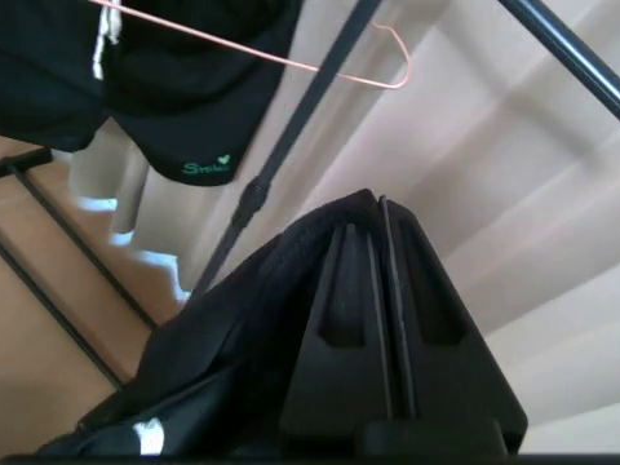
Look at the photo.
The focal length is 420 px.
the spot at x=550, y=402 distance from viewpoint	682mm.
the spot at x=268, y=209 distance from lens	1006mm.
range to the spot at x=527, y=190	539mm.
